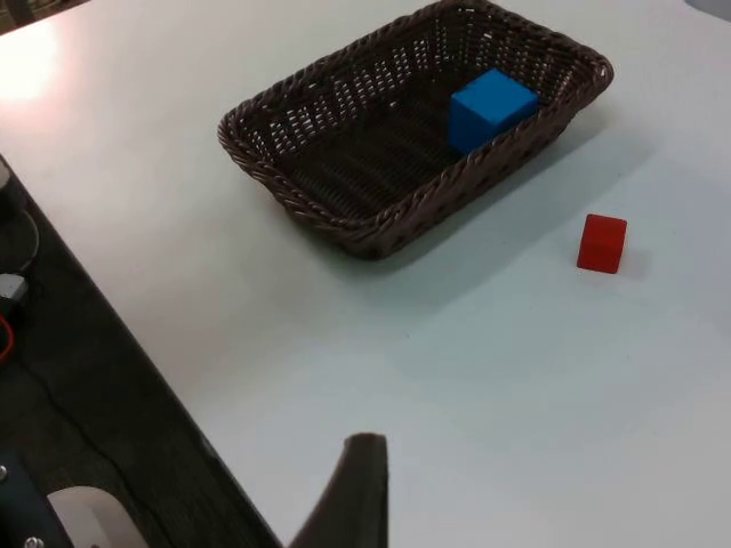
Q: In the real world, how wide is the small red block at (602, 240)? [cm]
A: Roughly 2.8 centimeters.
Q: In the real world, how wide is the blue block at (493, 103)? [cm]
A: Roughly 6.8 centimeters.
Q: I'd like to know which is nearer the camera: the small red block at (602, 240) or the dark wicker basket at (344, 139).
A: The nearer one is the small red block.
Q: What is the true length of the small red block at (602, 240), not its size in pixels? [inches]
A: Roughly 1.5 inches at its longest.
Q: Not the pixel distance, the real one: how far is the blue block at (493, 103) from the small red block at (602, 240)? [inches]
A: ~5.6 inches
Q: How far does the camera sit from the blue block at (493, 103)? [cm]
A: Close to 55.2 centimeters.
